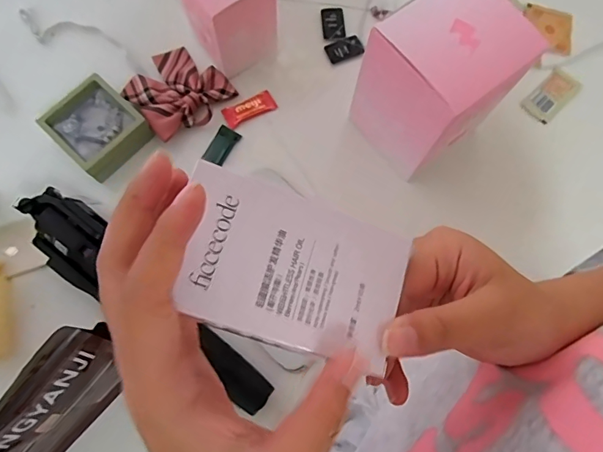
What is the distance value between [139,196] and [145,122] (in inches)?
15.58

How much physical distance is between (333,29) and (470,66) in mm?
258

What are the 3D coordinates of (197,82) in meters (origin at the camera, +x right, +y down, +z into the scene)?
(-0.131, -0.180, 0.556)

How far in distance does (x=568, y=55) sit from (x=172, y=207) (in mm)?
642

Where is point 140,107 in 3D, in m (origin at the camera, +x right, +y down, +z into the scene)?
(-0.194, -0.143, 0.533)

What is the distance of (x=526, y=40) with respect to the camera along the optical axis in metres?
0.404

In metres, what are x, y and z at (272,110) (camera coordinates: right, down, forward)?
(-0.037, -0.148, 0.565)

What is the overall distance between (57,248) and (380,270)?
413 mm

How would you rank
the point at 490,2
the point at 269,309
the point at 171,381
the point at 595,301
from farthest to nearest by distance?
the point at 490,2 → the point at 595,301 → the point at 269,309 → the point at 171,381

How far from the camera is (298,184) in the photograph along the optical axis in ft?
1.767

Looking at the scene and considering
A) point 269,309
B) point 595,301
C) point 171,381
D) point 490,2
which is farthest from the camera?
point 490,2

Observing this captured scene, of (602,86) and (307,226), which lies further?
(602,86)

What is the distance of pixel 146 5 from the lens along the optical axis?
0.599 metres

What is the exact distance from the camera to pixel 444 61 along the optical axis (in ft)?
1.286

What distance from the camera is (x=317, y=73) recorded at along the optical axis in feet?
1.887

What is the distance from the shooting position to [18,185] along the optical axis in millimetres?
534

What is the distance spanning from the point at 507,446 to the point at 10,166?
58.9 centimetres

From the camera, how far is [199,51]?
583mm

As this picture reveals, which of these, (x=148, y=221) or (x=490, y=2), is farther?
(x=490, y=2)

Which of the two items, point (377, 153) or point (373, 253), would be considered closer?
point (373, 253)

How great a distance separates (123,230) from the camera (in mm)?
166

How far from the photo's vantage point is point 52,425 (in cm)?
40.1

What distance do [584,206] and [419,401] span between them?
0.430 m
